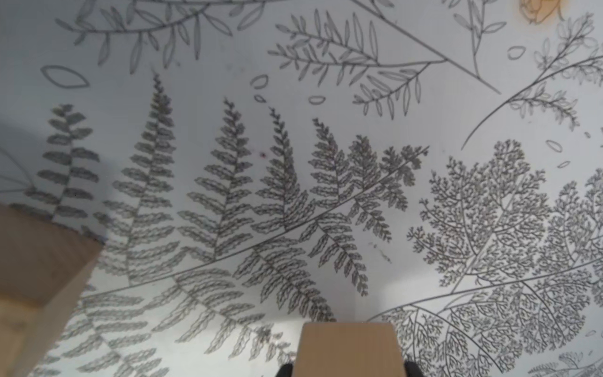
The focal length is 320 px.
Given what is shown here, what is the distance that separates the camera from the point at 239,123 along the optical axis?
0.10 meters

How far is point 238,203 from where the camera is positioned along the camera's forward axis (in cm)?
10.1

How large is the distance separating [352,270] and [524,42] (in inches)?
3.78

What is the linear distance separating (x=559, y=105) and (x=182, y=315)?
0.495ft

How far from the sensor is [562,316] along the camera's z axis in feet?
0.44

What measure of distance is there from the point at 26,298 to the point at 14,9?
0.06 metres

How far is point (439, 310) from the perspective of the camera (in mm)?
123

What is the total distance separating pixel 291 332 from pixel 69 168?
8.1cm

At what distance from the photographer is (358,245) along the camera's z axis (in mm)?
111

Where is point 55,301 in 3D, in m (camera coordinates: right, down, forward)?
(-0.053, 0.023, 0.077)

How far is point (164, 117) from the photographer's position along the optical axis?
9.3 cm

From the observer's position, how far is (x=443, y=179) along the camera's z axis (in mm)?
110

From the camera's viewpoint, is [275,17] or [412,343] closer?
[275,17]

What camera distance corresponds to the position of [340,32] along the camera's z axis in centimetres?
9.4

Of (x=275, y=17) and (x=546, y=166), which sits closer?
(x=275, y=17)

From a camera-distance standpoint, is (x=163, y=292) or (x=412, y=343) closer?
(x=163, y=292)

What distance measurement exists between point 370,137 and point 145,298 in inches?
3.30

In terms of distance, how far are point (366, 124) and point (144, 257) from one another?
3.03 inches

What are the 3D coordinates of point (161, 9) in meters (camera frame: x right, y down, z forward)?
(-0.034, -0.042, 0.087)

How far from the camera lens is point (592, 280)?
133 mm

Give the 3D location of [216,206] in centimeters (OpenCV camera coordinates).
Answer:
(-2.5, 0.5, 10.1)
